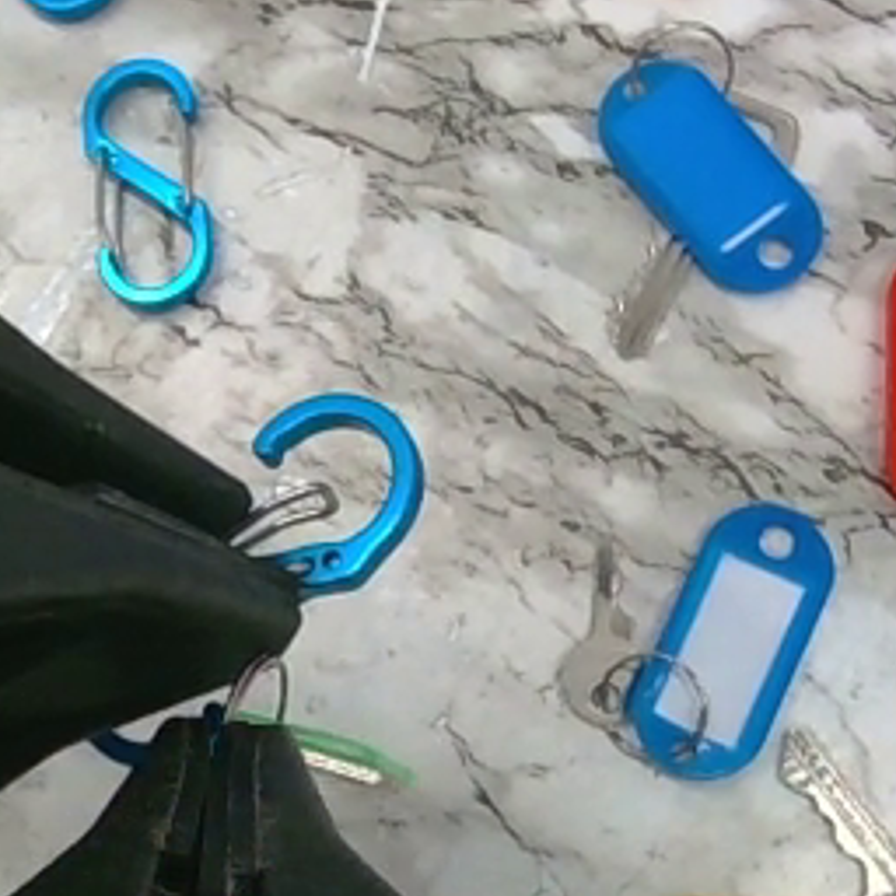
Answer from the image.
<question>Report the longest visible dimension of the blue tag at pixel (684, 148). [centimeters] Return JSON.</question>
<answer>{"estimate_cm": 4.9}</answer>
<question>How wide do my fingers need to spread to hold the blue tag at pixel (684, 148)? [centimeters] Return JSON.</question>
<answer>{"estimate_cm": 2.2}</answer>
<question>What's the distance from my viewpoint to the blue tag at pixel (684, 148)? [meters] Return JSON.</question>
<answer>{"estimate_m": 0.243}</answer>
